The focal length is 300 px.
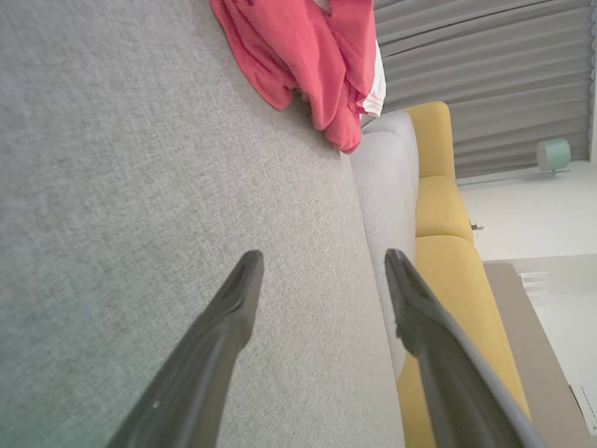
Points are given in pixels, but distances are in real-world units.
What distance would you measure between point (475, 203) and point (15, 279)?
3106mm

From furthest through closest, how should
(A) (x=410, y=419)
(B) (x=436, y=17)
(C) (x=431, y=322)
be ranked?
1. (B) (x=436, y=17)
2. (A) (x=410, y=419)
3. (C) (x=431, y=322)

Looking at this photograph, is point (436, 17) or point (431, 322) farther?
point (436, 17)

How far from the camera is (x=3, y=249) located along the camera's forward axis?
0.281 ft

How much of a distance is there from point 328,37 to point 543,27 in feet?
12.371

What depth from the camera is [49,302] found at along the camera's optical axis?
0.093m

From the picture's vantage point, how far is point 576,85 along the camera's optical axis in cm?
272.9

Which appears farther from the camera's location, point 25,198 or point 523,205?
point 523,205

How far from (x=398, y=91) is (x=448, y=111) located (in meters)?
0.871

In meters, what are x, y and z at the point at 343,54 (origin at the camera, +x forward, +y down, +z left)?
(0.205, -0.113, -0.030)

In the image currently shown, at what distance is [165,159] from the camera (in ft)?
0.431

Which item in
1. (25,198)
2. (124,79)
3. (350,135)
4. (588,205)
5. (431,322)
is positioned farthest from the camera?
(588,205)

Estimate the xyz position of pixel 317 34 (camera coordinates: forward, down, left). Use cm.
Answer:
(18.5, -11.4, -1.1)

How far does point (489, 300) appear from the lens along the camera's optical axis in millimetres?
1120

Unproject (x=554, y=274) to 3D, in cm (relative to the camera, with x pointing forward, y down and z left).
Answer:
(168.0, 30.5, -154.8)

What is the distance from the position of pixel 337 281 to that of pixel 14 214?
0.230 metres

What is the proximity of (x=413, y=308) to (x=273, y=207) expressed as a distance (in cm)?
13.3

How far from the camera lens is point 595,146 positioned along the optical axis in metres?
2.806

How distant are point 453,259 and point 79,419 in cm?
154.7

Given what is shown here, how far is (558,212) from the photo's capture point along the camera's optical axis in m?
2.107

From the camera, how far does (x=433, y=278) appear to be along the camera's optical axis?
129.0 cm

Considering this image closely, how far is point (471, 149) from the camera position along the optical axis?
327.5cm

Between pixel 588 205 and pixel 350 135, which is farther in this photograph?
pixel 588 205
